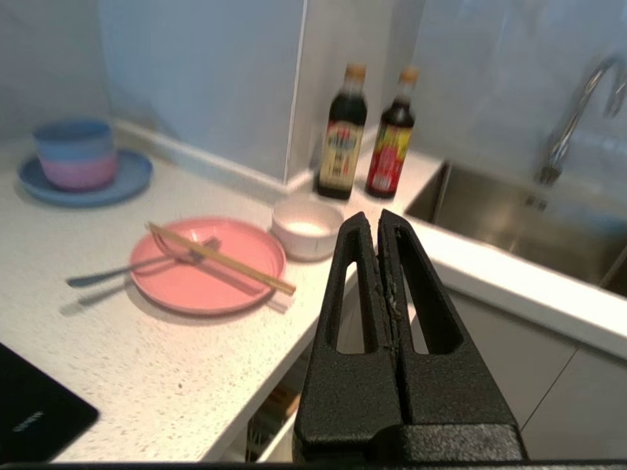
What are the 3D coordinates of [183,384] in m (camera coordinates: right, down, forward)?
(-0.134, 0.155, 0.443)

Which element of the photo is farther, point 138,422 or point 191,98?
point 191,98

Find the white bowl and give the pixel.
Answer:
(306, 228)

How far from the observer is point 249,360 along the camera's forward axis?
476 millimetres

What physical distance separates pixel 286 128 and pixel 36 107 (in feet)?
1.540

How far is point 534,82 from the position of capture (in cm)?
101.3

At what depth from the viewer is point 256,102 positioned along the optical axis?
68.4 cm

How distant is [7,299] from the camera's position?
51.4cm

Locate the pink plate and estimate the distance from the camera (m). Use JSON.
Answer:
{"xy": [201, 290], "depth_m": 0.547}

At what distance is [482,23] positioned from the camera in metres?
1.008

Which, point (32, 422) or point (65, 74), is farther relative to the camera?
point (65, 74)

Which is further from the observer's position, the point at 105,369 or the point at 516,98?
the point at 516,98

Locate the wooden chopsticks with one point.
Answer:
(223, 259)

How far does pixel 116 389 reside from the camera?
0.431 metres

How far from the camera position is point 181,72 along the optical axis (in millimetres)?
723

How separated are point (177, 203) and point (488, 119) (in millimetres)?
831

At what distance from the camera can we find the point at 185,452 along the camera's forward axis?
38.7 centimetres

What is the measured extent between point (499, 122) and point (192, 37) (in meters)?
0.795

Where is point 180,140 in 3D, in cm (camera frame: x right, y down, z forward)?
(-24.6, -17.5, 80.3)

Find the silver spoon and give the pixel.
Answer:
(98, 279)

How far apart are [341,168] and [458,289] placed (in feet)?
0.955
